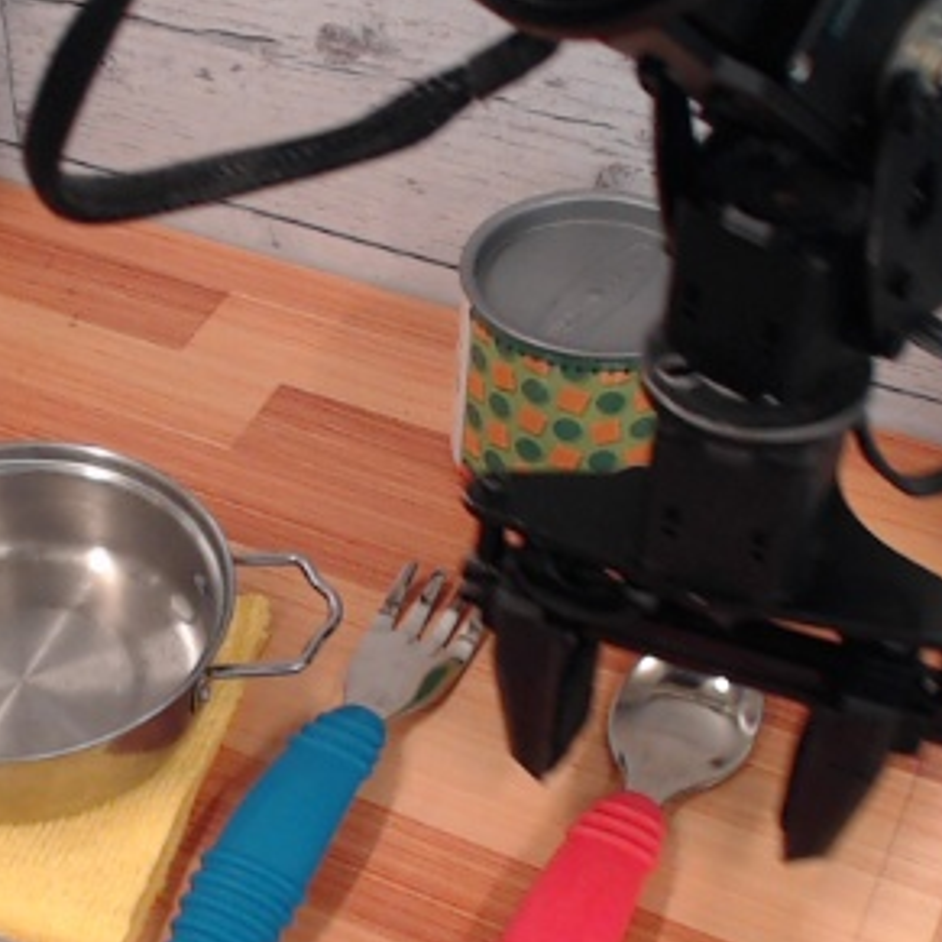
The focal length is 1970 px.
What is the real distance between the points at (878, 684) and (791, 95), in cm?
14.1
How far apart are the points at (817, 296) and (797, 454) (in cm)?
3.1
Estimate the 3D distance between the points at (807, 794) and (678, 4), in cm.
20.0
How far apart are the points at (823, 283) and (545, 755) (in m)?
0.135
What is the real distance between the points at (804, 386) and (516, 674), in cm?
9.7
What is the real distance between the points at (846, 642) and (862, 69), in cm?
13.9
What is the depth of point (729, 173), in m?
0.328
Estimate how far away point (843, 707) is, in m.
0.370
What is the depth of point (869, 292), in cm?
31.3
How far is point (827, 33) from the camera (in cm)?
26.7
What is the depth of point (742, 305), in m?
0.327
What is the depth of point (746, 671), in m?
0.387
